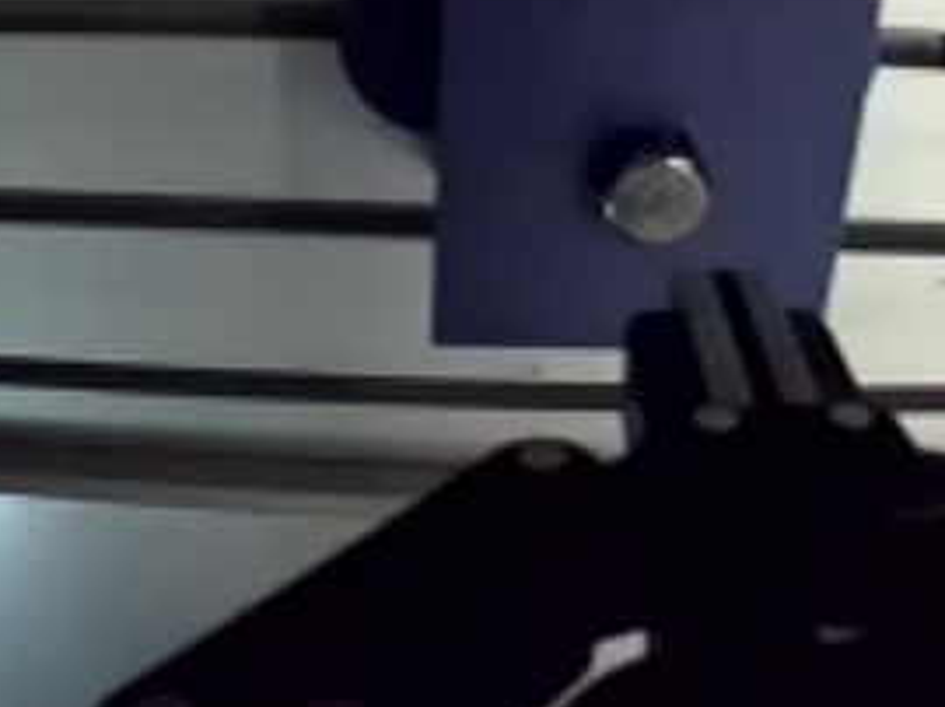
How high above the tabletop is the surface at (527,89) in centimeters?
7.0
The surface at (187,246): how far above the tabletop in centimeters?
0.0
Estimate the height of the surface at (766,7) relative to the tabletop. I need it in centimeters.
6.9
